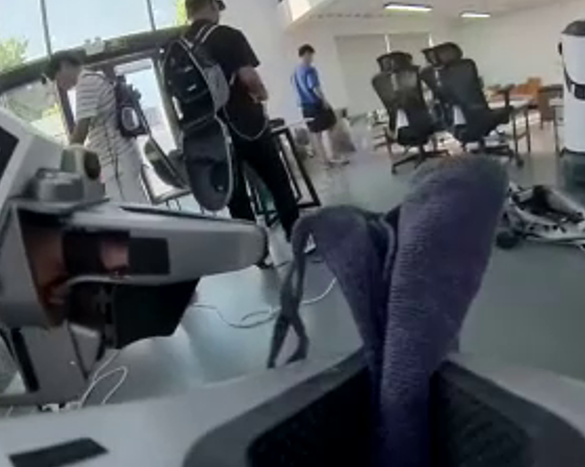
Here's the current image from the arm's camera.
From this vantage point, how far off is pixel (x=402, y=335)? Use feet.
0.3 ft
Is the gap between the camera and the dark blue cloth at (x=432, y=264) smaller than 0.5 ft?
yep
Find the depth of pixel (x=310, y=1). Use feet.
13.6 ft
